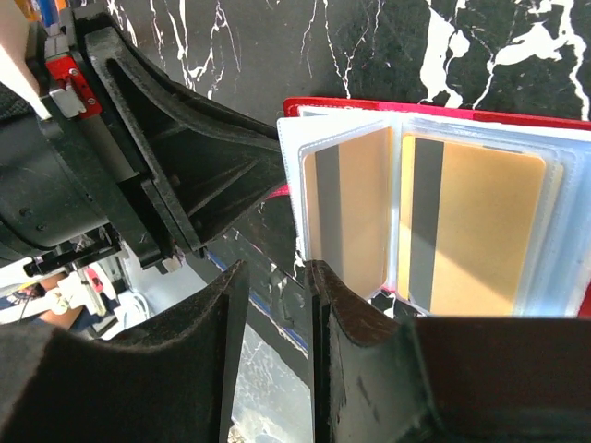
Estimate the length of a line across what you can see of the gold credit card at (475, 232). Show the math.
True size ≈ 5.4 cm
Edges: (399, 220), (528, 241)
Size in the image = √((528 − 399)² + (241 − 220)²) = 131 px
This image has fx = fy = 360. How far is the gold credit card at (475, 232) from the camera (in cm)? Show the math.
Depth = focal length × true size / size in the image = 360 × 5.4 / 131 = 14.8 cm
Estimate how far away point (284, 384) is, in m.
0.395
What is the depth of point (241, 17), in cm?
21.1
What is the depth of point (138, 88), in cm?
13.4
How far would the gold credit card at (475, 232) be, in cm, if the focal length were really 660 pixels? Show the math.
Depth = focal length × true size / size in the image = 660 × 5.4 / 131 = 27.2 cm
